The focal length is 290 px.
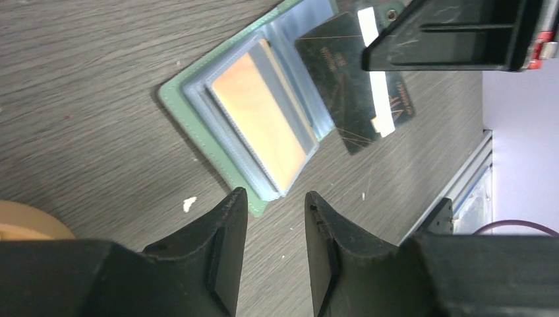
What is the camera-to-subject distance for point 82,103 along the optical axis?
0.133 metres

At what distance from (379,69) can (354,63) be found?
1.5cm

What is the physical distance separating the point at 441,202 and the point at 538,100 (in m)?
0.247

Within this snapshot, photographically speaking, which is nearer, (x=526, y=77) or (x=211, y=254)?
(x=211, y=254)

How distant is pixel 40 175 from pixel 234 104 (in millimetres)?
98

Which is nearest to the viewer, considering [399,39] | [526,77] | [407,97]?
[399,39]

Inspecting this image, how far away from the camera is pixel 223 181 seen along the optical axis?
7.32 inches

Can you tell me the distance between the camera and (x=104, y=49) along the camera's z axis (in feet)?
0.446

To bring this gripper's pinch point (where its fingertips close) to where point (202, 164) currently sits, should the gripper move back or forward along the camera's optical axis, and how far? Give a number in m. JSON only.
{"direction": "forward", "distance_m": 0.027}

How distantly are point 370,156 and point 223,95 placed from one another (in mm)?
186

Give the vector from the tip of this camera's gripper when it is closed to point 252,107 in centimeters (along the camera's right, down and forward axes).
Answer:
(-1.4, -5.0, 2.5)

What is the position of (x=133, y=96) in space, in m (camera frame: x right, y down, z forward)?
(-0.076, -0.033, 0.147)

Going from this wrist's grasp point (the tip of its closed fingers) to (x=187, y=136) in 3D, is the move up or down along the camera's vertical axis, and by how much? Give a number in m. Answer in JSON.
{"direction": "up", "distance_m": 0.032}

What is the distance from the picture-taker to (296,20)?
0.202m

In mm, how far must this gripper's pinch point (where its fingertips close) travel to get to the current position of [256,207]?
51

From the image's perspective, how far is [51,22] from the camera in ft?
0.403

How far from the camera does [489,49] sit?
0.168 m

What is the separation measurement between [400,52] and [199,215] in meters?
0.157

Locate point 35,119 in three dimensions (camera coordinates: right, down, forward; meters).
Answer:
(-0.107, -0.018, 0.124)

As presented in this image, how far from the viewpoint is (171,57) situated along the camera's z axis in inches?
6.14

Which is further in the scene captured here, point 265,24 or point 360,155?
point 360,155

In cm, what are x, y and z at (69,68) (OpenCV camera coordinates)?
(-9.6, -4.2, 12.9)

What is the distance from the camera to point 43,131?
0.126 meters

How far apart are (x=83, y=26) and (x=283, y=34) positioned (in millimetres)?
115

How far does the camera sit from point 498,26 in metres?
0.158

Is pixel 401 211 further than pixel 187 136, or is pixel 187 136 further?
pixel 401 211

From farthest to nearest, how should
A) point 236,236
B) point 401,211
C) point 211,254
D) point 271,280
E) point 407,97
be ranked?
point 401,211 → point 271,280 → point 407,97 → point 236,236 → point 211,254
